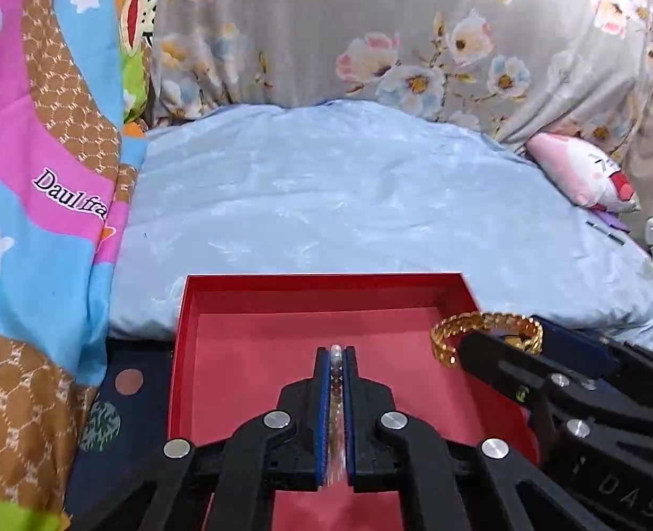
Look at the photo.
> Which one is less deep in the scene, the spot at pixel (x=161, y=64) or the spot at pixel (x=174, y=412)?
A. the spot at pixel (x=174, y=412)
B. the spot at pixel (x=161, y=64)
A. the spot at pixel (x=174, y=412)
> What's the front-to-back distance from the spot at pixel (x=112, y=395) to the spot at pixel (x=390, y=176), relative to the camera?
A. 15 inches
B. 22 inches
A. 15 inches
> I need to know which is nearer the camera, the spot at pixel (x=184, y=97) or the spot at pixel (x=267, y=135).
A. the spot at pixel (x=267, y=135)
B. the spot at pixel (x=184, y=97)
A. the spot at pixel (x=267, y=135)
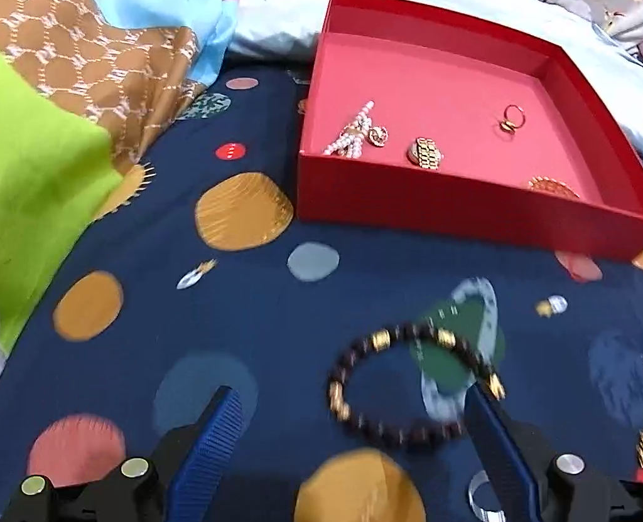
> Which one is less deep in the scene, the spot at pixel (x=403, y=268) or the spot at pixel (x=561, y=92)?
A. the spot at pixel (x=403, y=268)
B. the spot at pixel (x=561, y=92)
A. the spot at pixel (x=403, y=268)
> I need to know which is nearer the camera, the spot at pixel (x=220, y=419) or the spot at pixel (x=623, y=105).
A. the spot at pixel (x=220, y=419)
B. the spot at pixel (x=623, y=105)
A. the spot at pixel (x=220, y=419)
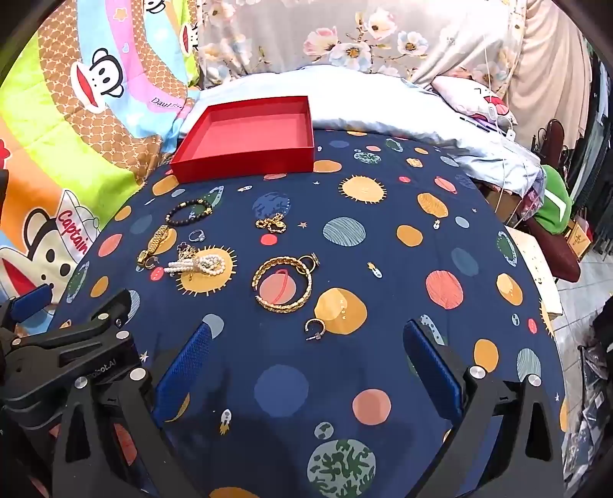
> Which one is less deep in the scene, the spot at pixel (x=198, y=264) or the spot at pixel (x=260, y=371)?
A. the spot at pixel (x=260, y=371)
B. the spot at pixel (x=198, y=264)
A. the spot at pixel (x=260, y=371)
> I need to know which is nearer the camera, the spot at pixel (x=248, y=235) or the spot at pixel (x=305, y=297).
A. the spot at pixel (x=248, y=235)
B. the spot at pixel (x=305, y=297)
B. the spot at pixel (x=305, y=297)
